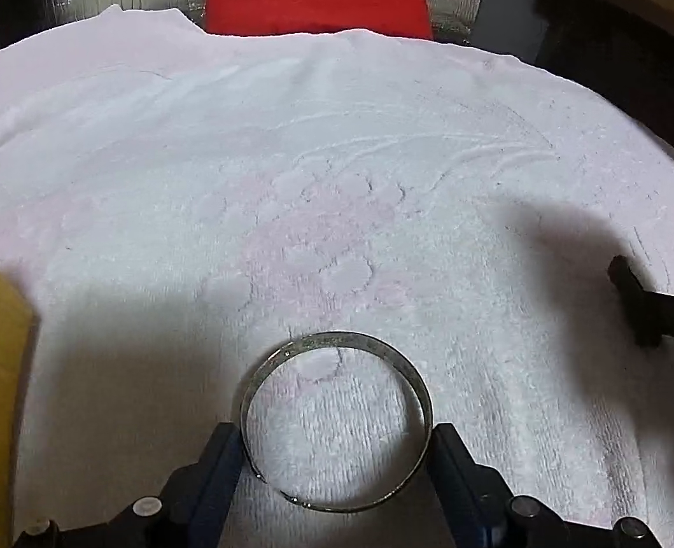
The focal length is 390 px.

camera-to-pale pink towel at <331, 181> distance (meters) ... 0.21
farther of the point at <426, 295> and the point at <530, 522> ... point at <426, 295>
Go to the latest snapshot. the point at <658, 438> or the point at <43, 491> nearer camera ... point at <43, 491>
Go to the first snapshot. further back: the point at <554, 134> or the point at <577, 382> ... point at <554, 134>
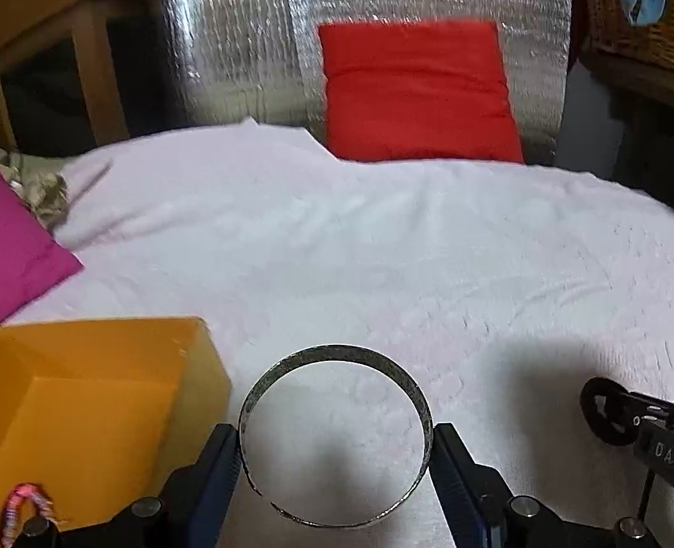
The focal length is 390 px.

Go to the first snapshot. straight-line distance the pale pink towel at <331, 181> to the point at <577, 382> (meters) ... 0.15
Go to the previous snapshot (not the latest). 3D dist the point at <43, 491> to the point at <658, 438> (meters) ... 0.25
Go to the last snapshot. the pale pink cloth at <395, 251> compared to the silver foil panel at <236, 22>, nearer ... pale pink cloth
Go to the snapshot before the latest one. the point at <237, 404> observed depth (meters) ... 0.12
